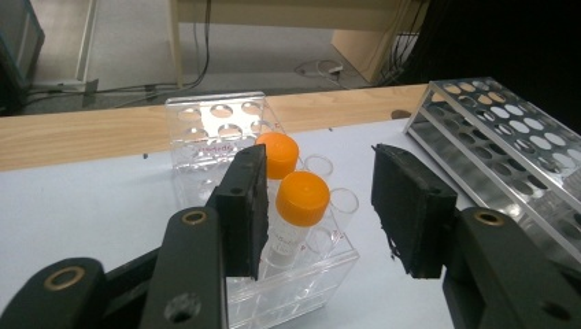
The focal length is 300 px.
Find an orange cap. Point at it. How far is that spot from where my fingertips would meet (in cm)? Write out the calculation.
Where the fingertips would meet: at (315, 184), depth ≈ 11.4 cm
Orange cap: at (303, 195), depth ≈ 11.6 cm
Ahead = object depth − fingertip depth = 11.6 − 11.4 = 0.2 cm
Right of the fingertips ≈ -0.4 cm
Down from the fingertips ≈ 0.4 cm
Total distance = √(ahead² + right² + down²) = √(0.2² + (-0.4)² + 0.4²) = 0.6 cm
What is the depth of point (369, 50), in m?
1.815
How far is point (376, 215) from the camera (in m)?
0.271
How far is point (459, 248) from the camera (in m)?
0.068
